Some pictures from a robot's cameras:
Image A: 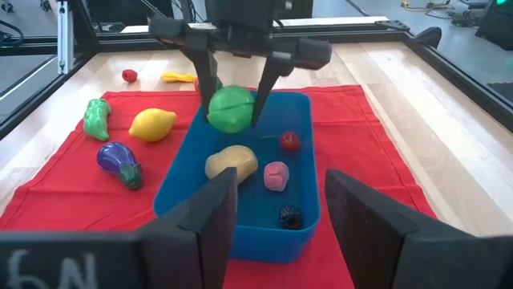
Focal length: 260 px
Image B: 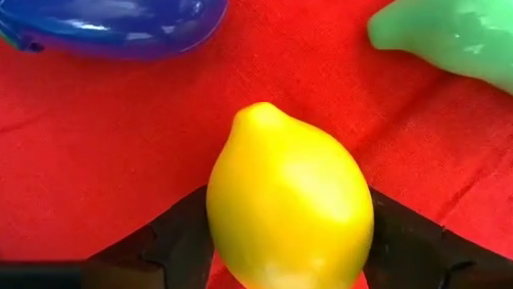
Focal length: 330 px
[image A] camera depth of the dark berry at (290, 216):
24.1 centimeters
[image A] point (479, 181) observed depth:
28.6 centimeters
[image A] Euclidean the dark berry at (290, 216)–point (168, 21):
22.5 centimeters
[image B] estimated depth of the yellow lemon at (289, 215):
7.6 centimeters
